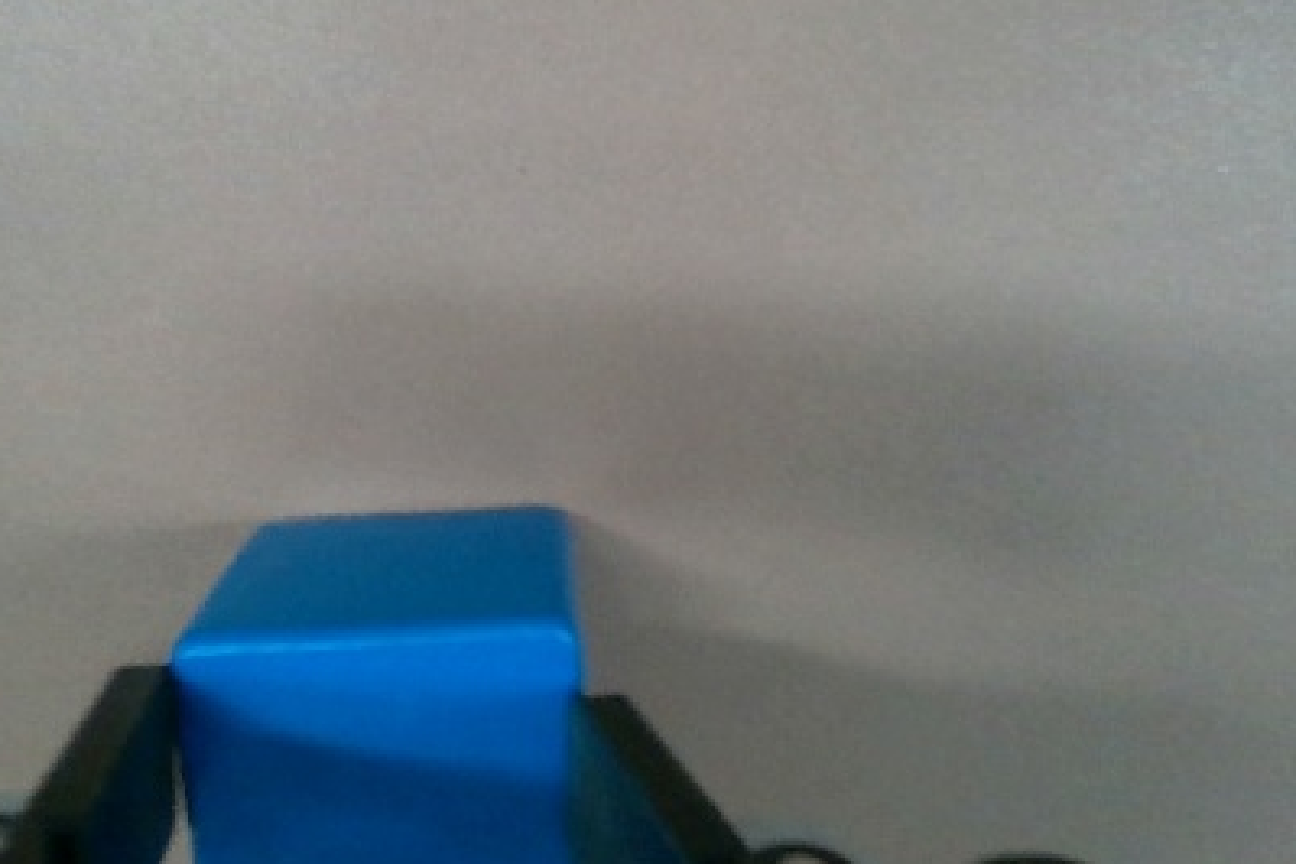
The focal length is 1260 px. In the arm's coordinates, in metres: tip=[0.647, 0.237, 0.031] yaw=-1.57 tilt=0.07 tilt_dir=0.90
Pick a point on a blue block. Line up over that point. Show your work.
Blue block: at (384, 722)
Where the gripper would land: (390, 741)
Gap right in the image ~ 0.001 m
Gap up in the image ~ 0.010 m
Image right, in the arm's axes = (cos(yaw), sin(yaw)) = (cos(-1.57), sin(-1.57)) = (0.001, -1.000)
Image up, in the arm's axes = (-sin(yaw), cos(yaw)) = (1.000, 0.001)
Move = gap right * image right + gap up * image up = 0.001 * (0.001, -1.000) + 0.010 * (1.000, 0.001) = (0.010, -0.001) m
Goal = tip + move = (0.647, 0.237) + (0.010, -0.001) = (0.657, 0.236) m
Length of the move = sqrt(0.010**2 + (-0.001)**2) = 0.010 m
Already lined up (within 0.02 m)? 0.010 < 0.02, so yes
